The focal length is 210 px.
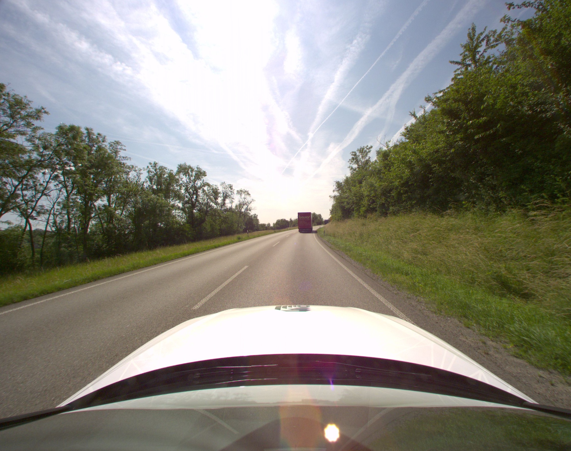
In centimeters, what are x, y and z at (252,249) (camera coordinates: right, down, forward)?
(-239, 163, 1394)

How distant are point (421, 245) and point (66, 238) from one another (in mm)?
38882

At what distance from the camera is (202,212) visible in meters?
61.6

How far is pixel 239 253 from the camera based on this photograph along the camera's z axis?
12.3 meters

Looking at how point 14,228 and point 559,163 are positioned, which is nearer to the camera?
point 559,163

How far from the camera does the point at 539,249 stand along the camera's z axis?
476cm

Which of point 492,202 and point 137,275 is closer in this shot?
point 137,275

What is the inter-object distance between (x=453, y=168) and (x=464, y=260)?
6654 mm

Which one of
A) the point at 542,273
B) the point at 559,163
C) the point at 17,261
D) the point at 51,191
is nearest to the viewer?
the point at 542,273

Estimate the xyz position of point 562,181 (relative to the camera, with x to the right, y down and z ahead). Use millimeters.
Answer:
(7291, -1121, 5704)

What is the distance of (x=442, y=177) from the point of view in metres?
11.0

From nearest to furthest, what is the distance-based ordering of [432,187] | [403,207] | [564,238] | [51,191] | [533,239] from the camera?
1. [564,238]
2. [533,239]
3. [432,187]
4. [403,207]
5. [51,191]

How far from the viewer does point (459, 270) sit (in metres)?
5.40

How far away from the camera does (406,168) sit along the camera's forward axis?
40.8 ft

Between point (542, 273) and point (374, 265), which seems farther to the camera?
point (374, 265)

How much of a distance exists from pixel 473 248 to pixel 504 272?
1.59 metres

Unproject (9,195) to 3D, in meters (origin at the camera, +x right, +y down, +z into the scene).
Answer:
(-19.07, -1.94, 14.54)

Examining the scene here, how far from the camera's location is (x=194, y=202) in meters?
59.4

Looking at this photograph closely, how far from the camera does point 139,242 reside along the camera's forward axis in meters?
34.5

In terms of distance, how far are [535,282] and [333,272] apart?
429 cm

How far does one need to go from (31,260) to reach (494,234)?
1243 inches

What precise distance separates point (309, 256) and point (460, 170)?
7503 millimetres

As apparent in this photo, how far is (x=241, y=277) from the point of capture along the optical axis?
6455 millimetres
